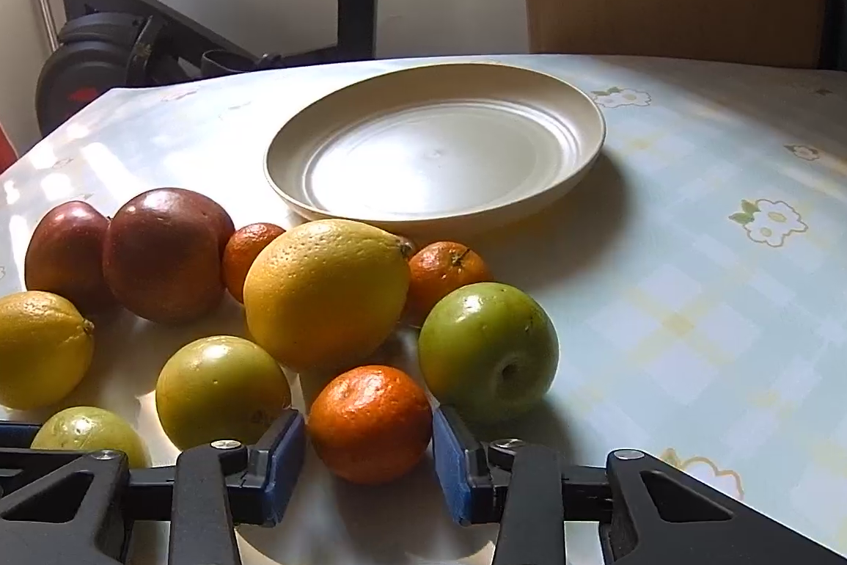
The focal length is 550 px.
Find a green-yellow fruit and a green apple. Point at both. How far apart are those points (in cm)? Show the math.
Green-yellow fruit: pixel (325, 290), depth ≈ 18.5 cm
Green apple: pixel (488, 349), depth ≈ 15.7 cm
Gap in the image plane ≈ 5.2 cm
Depth gap = 18.5 − 15.7 = 2.8 cm
Distance = √(gap in the image plane² + depth gap²) = √(5.2² + 2.8²) = 5.9 cm
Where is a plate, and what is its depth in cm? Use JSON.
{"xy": [439, 147], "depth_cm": 32.7}
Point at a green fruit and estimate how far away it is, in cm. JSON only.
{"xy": [77, 428], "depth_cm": 16.6}
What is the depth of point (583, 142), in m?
0.279
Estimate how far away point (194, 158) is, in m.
0.398
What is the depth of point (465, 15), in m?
1.020
